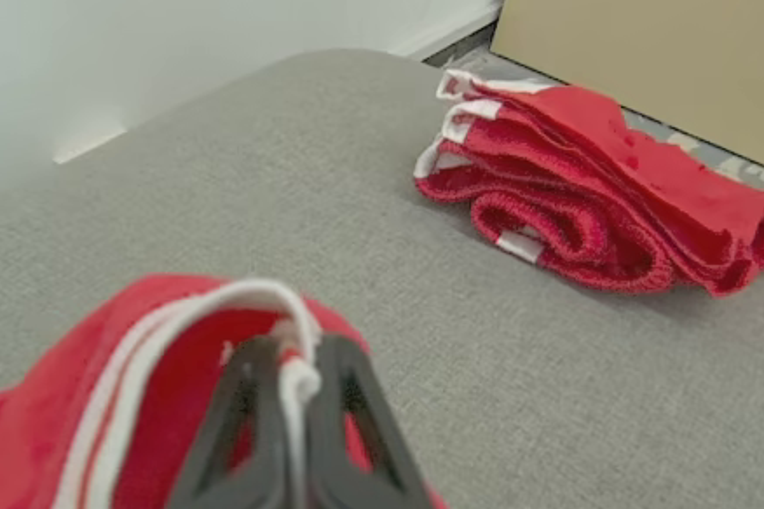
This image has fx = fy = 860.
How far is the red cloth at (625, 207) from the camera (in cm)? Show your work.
Actual span ≈ 14.3 cm
Edges: (447, 119), (756, 273)
Span in pixels = √((756 - 447)² + (273 - 119)²) = 345 px
Distance = focal length · actual span / span in pixels = 860 · 14.3 / 345 = 35.6 cm
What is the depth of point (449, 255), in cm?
37.8
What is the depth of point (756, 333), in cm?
37.2
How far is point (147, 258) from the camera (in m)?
0.356
